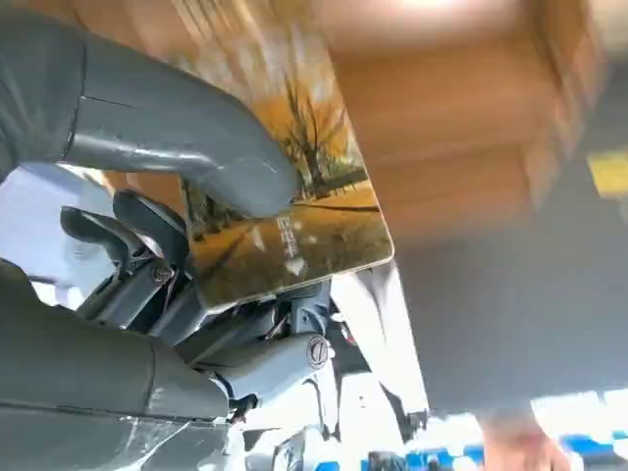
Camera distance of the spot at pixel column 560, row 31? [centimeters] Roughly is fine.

That's 19 cm.

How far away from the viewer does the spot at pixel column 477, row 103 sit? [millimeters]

The spot at pixel column 477, row 103 sits about 201 mm away.

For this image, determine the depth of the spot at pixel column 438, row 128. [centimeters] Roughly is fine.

The camera is 21 cm from the spot at pixel column 438, row 128.

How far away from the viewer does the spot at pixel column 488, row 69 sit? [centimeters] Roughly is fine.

Roughly 21 cm from the viewpoint.

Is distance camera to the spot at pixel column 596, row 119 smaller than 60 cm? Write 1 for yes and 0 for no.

1

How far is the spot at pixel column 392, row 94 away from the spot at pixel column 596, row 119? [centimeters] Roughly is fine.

It comes to 21 cm.

